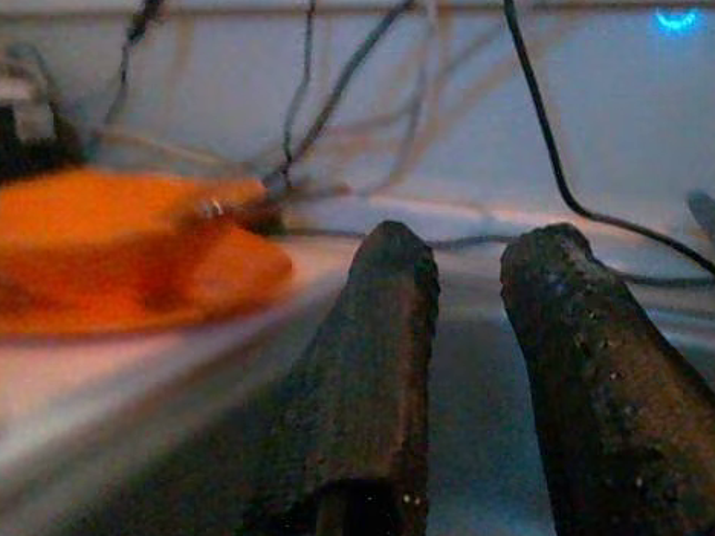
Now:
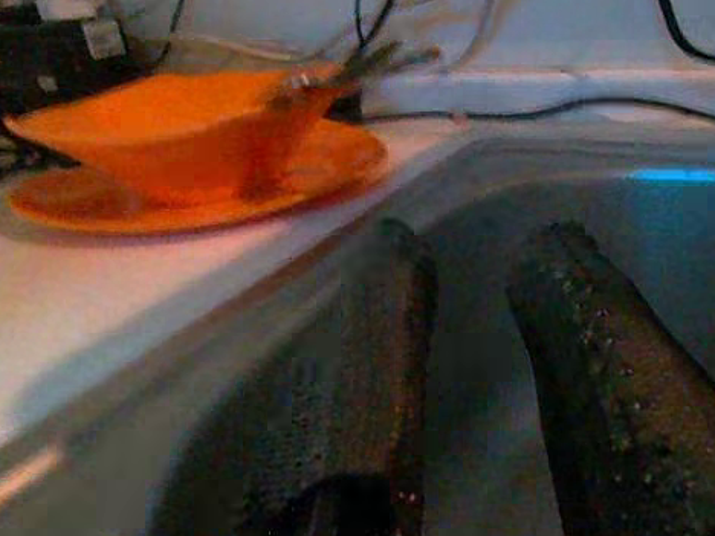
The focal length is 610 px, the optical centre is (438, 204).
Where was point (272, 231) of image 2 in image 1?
[169, 341]
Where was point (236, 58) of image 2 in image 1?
[166, 157]
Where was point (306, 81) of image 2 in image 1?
[220, 204]
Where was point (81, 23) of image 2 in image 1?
[14, 105]
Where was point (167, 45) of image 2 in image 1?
[99, 135]
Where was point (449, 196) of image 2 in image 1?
hidden
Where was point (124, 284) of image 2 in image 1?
[1, 390]
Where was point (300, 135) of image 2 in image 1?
[213, 245]
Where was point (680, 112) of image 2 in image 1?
hidden
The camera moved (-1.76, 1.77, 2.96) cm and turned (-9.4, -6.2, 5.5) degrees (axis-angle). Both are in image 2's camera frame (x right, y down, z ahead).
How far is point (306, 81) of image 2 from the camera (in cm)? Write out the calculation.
In image 1: (220, 204)
Lens distortion: small
Without the rotation = (220, 204) rotated by (9.4, 6.2, -5.5) degrees = (286, 122)
Disparity in y = 122 - 81 = 41 px
Pixels from centre = 122 - 204 = -82 px
Depth = (focal length * move down - pixels from centre * move ahead) / disparity = (610 * 1.77 - (-82) * 2.96) / 41 = (1079.7 - (-242.72)) / 41 = 1322.42 / 41 = 32.3 cm
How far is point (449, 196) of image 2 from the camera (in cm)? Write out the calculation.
In image 1: hidden, so can't triangulate
Depth: about 35.1 cm
